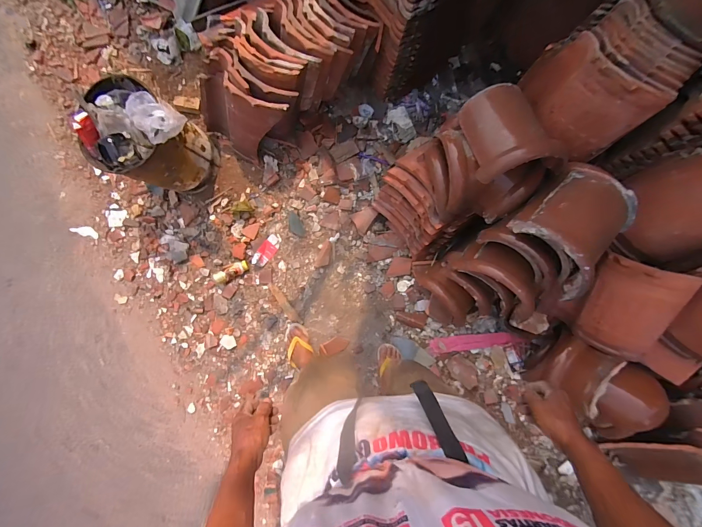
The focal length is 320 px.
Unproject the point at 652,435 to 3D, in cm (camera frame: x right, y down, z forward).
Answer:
(91.1, 52.0, 97.2)

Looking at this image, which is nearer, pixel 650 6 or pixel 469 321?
pixel 650 6

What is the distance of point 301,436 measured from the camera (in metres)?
0.524

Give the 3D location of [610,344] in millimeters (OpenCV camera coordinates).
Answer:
(770, 240, 955)

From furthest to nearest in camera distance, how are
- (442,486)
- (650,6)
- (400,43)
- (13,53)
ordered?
1. (13,53)
2. (400,43)
3. (650,6)
4. (442,486)

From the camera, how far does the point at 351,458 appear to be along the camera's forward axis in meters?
0.407

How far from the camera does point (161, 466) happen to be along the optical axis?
1.165m

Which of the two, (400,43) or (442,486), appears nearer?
(442,486)

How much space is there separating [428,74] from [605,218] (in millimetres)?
875

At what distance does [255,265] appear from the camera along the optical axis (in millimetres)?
1229

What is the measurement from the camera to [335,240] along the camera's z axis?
1.231 meters

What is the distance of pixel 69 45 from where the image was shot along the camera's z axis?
120.3 centimetres

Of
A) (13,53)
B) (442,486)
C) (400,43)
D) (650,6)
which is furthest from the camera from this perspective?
(13,53)

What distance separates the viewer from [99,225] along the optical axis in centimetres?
122.2

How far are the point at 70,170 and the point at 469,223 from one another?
1.498m

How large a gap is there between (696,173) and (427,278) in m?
0.719

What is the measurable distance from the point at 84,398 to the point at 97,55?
128.1 cm

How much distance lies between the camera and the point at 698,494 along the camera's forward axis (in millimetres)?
1060

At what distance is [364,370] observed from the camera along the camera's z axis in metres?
1.191

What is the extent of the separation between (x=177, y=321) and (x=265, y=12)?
3.570ft

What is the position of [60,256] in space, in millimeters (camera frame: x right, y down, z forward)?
(-1095, -27, 1212)

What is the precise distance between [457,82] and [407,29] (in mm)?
426
